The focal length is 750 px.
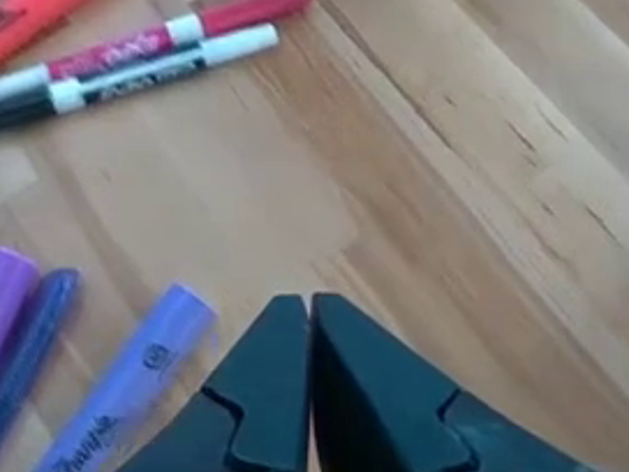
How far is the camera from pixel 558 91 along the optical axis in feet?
0.993

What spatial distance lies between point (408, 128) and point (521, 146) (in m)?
0.044

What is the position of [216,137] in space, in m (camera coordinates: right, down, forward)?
(-0.038, -0.037, 0.281)

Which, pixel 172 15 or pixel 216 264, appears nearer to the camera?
pixel 216 264

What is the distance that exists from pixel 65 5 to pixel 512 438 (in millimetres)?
264

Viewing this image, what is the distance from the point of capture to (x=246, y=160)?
0.917ft

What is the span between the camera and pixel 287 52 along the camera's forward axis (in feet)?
0.970

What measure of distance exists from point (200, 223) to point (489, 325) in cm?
10.8

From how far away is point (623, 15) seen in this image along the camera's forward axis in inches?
12.49

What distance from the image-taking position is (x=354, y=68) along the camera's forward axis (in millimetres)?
297

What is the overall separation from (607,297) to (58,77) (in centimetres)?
21.5

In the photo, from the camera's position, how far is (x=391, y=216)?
0.279 m

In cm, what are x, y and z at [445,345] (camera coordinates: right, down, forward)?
(4.4, 3.8, 26.6)

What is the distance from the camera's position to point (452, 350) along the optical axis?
0.266 m

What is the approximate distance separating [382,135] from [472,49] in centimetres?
5.5

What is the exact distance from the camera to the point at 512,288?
275 mm

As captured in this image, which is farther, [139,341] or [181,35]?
[181,35]

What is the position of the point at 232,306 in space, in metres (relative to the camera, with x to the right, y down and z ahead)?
(-0.029, 0.024, 0.262)

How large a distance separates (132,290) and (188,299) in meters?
0.026

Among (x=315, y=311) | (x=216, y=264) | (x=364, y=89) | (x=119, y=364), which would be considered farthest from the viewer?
(x=364, y=89)

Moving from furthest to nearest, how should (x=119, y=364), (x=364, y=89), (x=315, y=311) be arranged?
(x=364, y=89) > (x=119, y=364) > (x=315, y=311)

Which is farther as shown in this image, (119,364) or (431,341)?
(431,341)

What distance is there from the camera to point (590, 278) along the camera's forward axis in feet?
0.918
